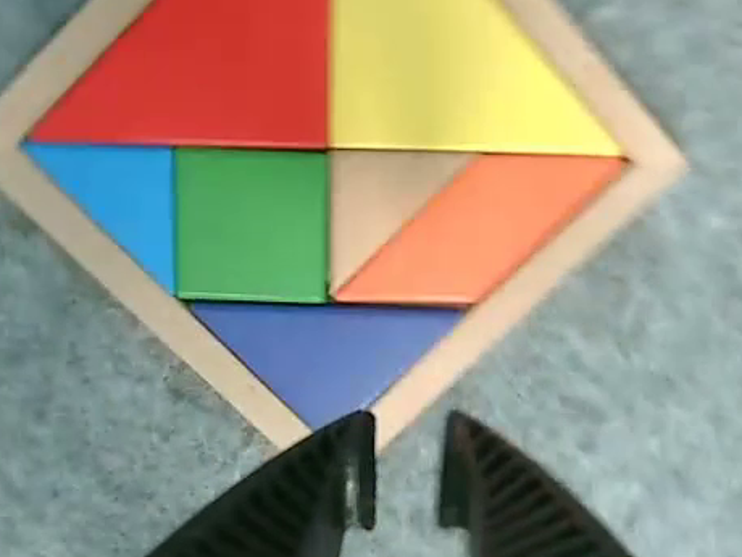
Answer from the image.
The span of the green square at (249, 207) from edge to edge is 4 centimetres.
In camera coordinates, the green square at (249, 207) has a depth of 17 centimetres.
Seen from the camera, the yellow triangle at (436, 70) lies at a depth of 17 centimetres.
